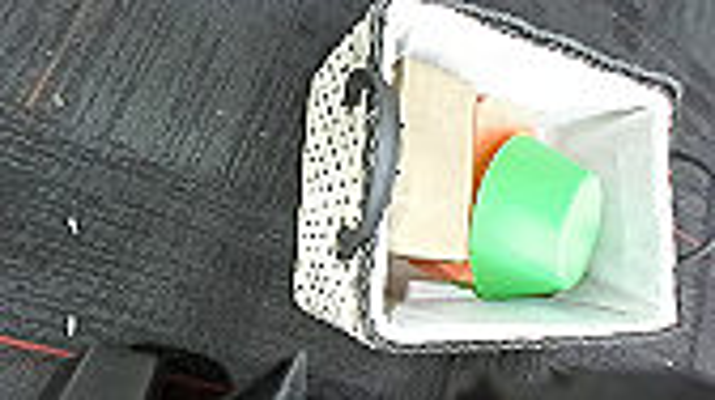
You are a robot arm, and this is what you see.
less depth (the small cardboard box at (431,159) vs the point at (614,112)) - The small cardboard box at (431,159).
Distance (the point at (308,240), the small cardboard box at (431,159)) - 15.3 centimetres.
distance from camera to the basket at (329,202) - 36.2 centimetres.
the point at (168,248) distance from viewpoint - 38.4 centimetres.
